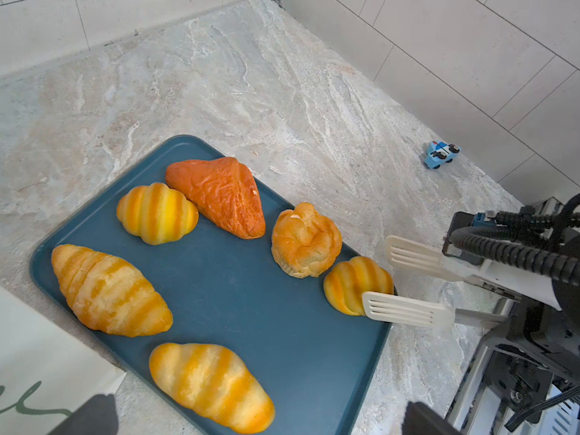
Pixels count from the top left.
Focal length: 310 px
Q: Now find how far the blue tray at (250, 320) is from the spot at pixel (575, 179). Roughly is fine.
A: Approximately 64 centimeters.
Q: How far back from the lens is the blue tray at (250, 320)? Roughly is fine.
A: Approximately 35 centimeters.
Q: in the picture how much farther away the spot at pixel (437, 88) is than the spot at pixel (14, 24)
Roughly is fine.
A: Approximately 26 centimeters.
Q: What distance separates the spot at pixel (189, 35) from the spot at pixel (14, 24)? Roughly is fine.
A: Approximately 27 centimeters.
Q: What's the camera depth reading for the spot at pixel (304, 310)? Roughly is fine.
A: Approximately 38 centimeters.
